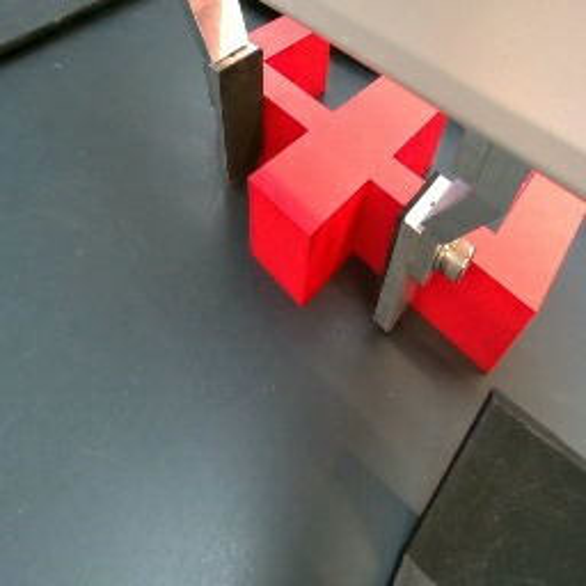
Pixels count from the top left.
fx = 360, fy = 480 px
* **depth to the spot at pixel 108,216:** 15.6 cm
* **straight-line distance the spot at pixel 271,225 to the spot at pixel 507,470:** 8.9 cm
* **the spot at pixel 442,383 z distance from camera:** 12.8 cm
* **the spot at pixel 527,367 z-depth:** 13.3 cm
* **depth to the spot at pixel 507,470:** 8.3 cm
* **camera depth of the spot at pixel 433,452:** 11.6 cm
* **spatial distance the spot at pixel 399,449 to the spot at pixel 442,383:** 2.7 cm
